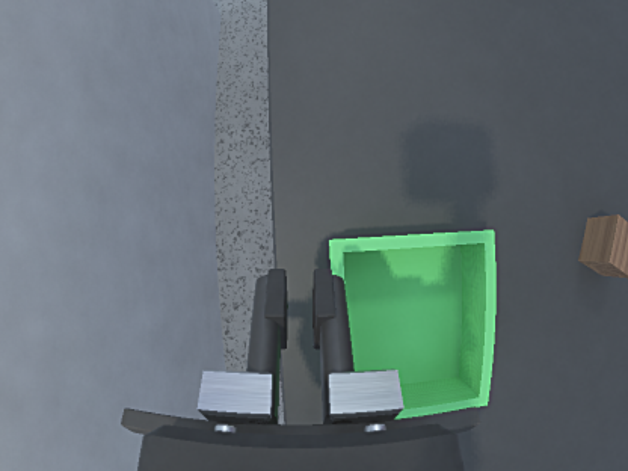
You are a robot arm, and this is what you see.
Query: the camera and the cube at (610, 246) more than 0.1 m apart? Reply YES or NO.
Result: YES.
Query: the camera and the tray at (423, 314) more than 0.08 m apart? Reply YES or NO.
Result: YES.
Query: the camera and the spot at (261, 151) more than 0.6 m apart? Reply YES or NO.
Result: YES.
